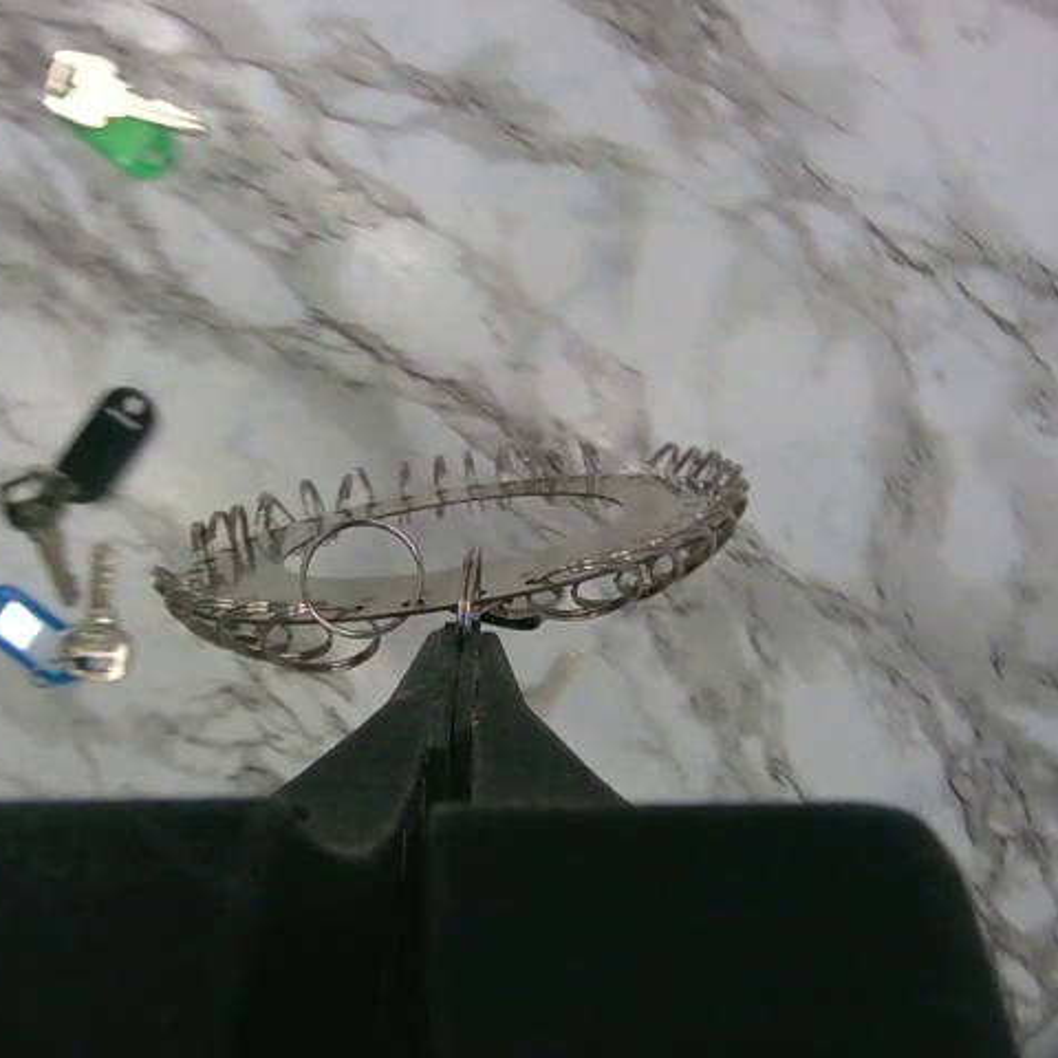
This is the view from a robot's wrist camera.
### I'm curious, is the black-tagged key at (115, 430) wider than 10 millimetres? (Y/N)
Y

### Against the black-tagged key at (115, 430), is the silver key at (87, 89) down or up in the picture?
Up

